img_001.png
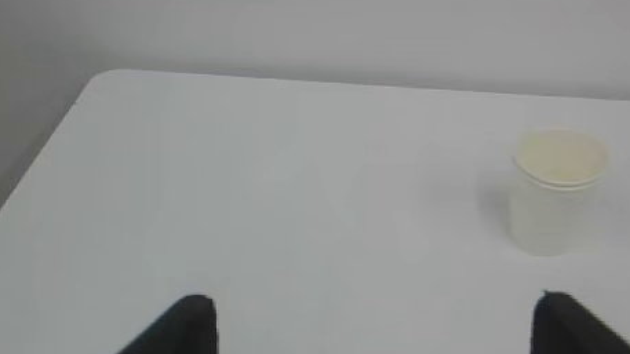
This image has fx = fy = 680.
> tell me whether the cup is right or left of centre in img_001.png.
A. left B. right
B. right
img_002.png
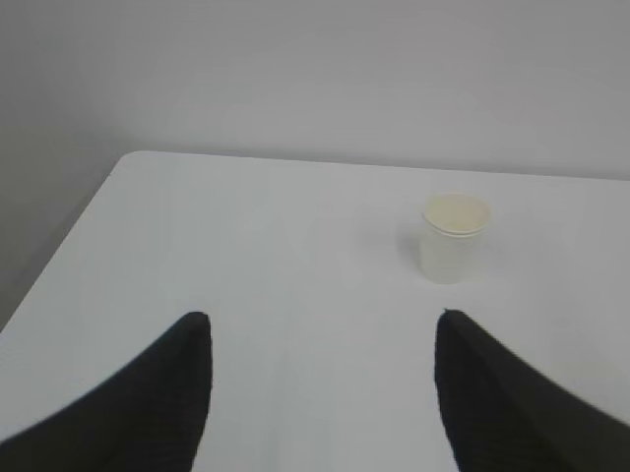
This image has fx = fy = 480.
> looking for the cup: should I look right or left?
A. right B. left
A. right
